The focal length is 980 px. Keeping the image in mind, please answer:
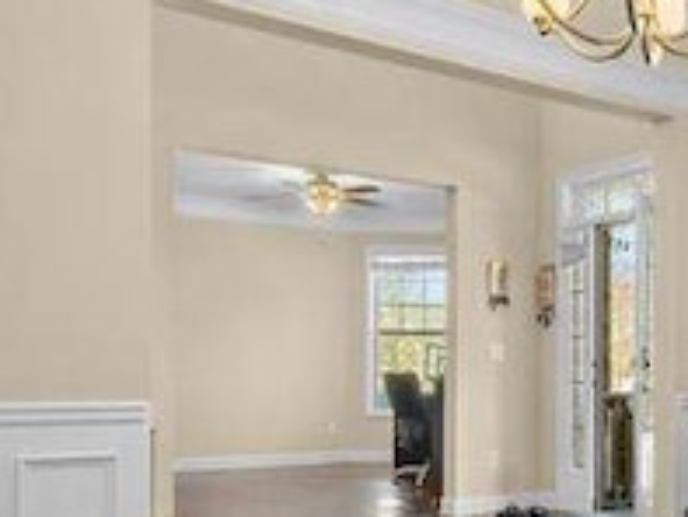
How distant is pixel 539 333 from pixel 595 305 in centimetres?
65

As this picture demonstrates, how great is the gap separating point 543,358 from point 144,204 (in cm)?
429

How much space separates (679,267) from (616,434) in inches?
79.1

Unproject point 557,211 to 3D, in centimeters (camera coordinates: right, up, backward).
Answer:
(160, 36, -729)

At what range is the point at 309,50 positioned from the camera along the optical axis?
684 cm

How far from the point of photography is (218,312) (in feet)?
34.4

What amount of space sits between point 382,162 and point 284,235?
4028 millimetres

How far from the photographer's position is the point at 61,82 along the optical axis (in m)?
3.76

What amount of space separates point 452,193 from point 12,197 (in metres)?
4.04

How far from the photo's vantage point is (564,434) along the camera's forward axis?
279 inches

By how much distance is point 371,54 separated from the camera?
174 inches

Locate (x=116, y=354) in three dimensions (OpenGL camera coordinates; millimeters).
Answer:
(-736, -351, -3724)

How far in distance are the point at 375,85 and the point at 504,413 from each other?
2480 millimetres

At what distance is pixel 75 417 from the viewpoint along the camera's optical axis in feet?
11.9

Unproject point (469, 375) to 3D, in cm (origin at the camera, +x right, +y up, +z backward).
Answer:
(92, -84, -708)

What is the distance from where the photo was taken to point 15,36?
3.71 metres

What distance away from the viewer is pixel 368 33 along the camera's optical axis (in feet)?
14.0

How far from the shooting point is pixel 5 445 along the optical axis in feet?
11.6
